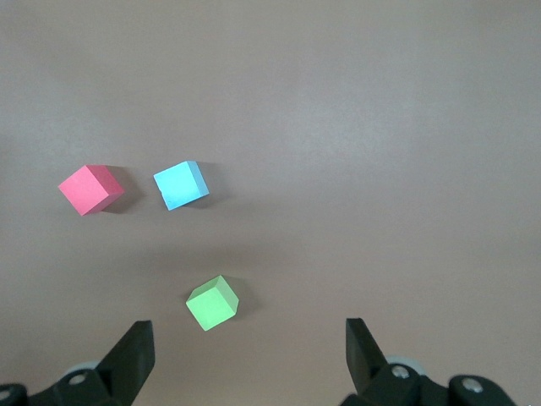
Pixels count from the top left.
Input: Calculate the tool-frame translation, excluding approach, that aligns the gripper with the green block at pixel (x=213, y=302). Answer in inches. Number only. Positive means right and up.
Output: [-3.2, -5.6]
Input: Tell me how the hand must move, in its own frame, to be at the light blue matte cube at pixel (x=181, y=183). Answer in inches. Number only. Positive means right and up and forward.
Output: [-5.0, 2.0, 14.0]
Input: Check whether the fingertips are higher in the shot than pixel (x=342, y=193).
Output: No
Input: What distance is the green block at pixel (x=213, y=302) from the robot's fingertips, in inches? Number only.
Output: 15.4
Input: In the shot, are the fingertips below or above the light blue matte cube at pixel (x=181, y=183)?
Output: Below
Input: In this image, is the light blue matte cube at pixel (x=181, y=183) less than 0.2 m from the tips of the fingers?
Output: No
